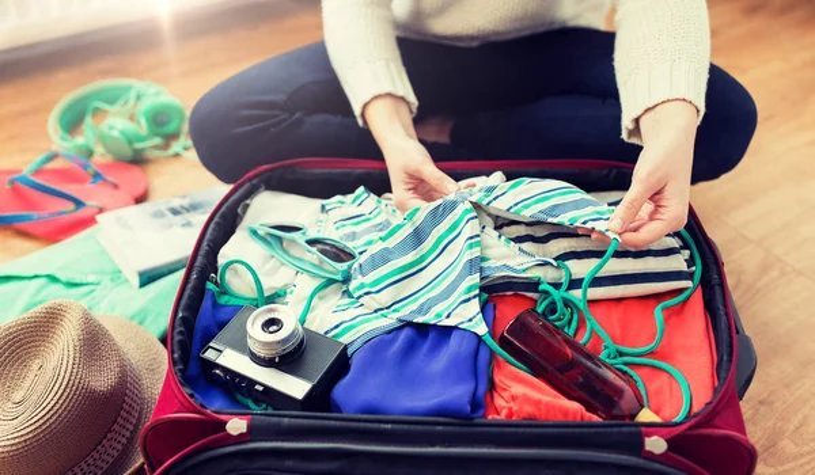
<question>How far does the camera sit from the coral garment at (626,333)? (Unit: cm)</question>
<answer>93 cm</answer>
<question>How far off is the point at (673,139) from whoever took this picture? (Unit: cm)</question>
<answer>94 cm</answer>
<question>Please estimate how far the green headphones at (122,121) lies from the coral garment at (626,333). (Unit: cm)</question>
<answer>73 cm</answer>
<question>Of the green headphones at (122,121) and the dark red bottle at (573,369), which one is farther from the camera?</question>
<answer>the green headphones</answer>
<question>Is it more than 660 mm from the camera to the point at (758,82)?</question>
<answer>yes</answer>
